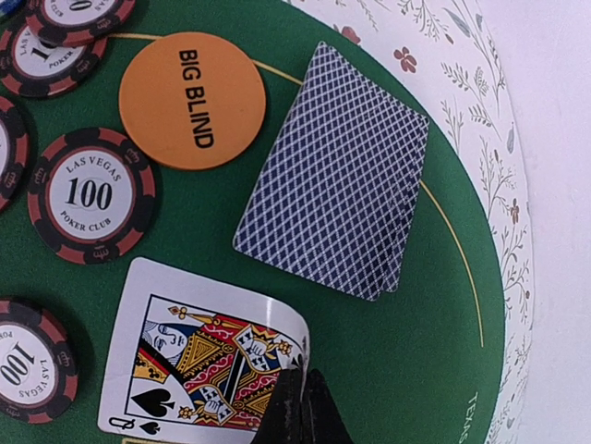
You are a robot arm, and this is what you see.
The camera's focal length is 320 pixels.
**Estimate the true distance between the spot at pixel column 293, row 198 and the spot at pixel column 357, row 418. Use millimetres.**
104 millimetres

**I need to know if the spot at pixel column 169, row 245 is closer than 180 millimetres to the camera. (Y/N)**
Y

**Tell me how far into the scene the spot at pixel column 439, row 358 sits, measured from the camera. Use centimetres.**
15.0 centimetres

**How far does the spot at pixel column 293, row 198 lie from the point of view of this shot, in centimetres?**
10.1 centimetres

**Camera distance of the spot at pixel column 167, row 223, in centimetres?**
9.0 centimetres

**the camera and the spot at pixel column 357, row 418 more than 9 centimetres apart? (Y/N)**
Y

